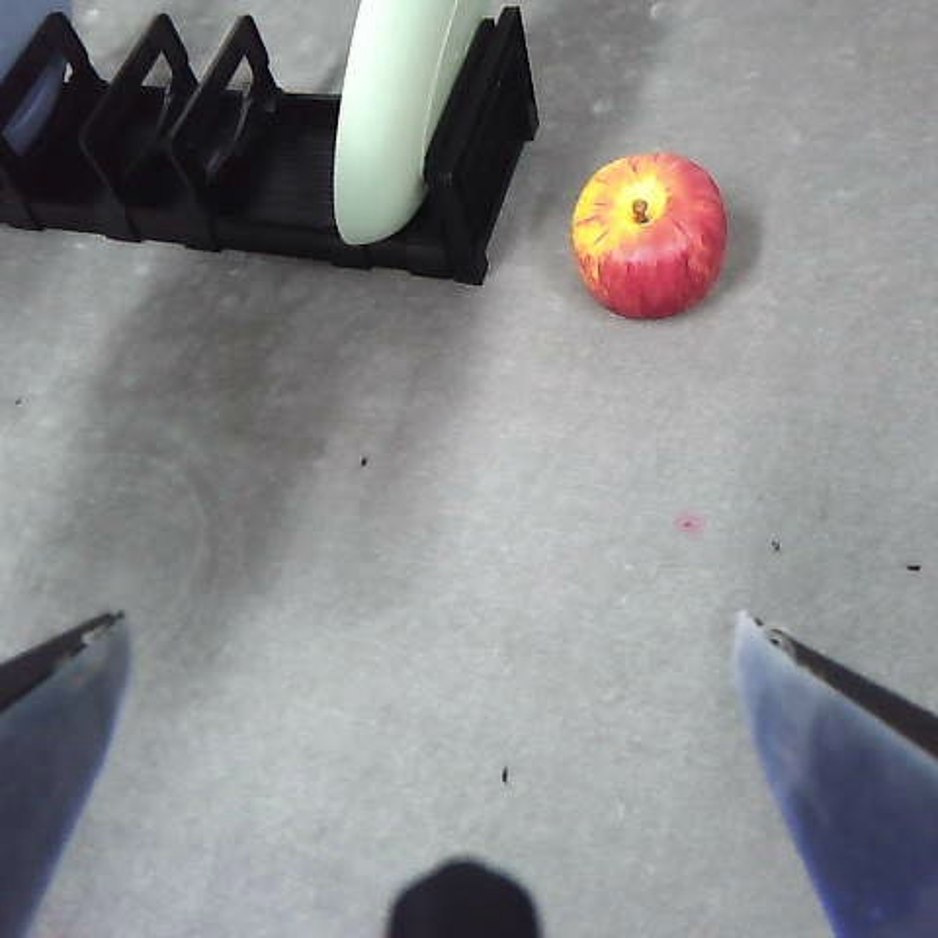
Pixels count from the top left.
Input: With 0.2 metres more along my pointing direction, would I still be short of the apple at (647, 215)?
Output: Yep.
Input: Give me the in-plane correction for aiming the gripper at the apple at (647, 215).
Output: Right: 0.088 metres, up: 0.034 metres.
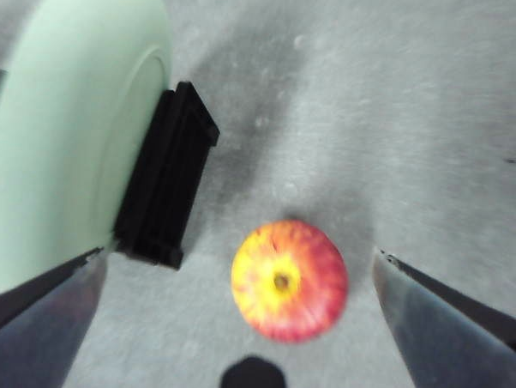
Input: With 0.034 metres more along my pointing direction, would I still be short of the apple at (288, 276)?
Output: Yep.
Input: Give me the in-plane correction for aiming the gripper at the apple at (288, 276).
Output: Right: 0.023 metres, down: 0.057 metres.
